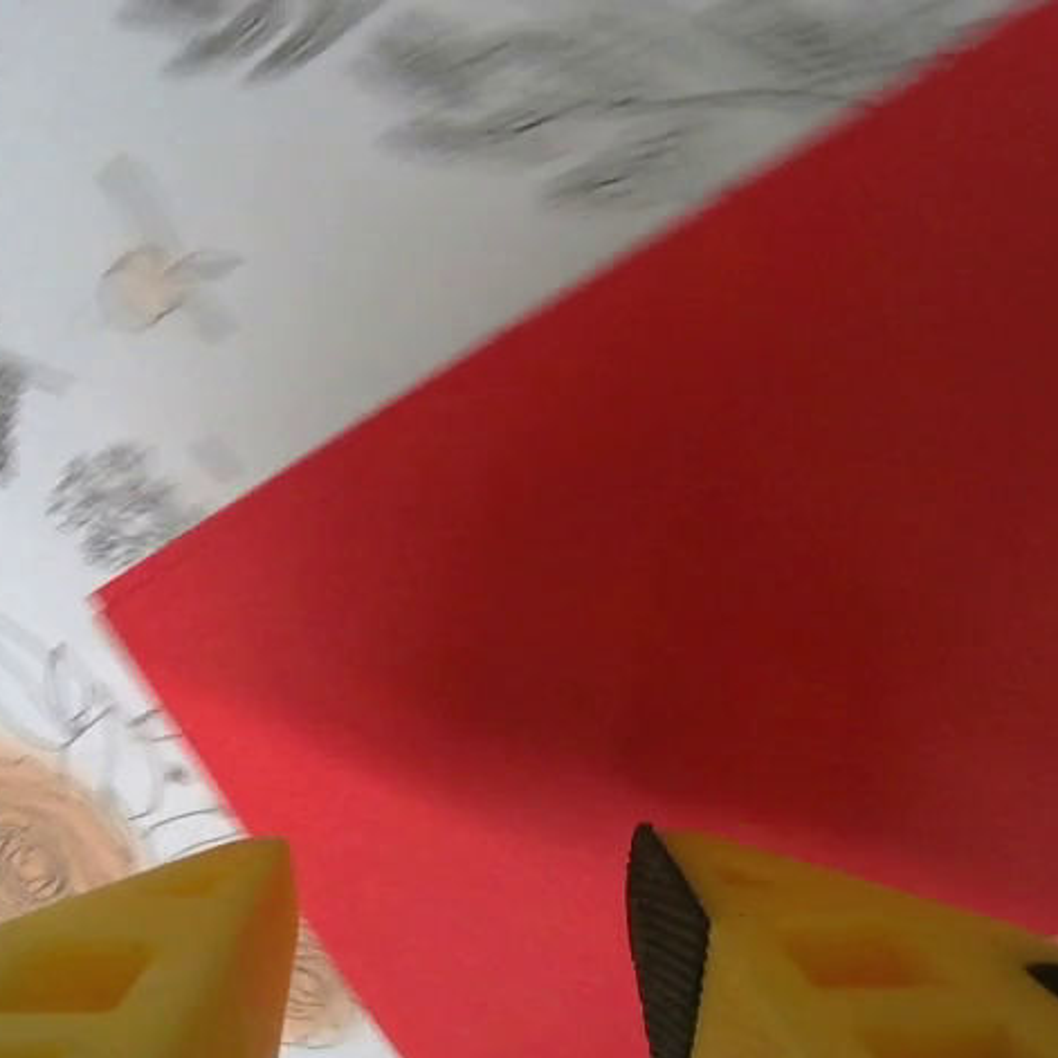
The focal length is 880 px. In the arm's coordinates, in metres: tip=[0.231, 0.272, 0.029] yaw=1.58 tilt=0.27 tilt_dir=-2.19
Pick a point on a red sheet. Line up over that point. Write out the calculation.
Red sheet: at (773, 549)
Where the gripper would land: (499, 776)
Error right in the picture ≈ 0.030 m
Error up in the picture ≈ 0.032 m
Picture right, in the arm's axes = (cos(yaw), sin(yaw)) = (cos(1.58), sin(1.58)) = (-0.009, 1.000)
Picture up, in the arm's axes = (-sin(yaw), cos(yaw)) = (-1.000, -0.009)
Move = error right × picture right + error up × picture up = 0.030 × (-0.009, 1.000) + 0.032 × (-1.000, -0.009) = (-0.032, 0.030) m
Goal = tip + move = (0.231, 0.272) + (-0.032, 0.030) = (0.199, 0.302) m
Length of the move = √((-0.032)² + 0.030²) = 0.044 m
Lined up to begin with (within 0.02 m)? 0.044 ≥ 0.02, so no
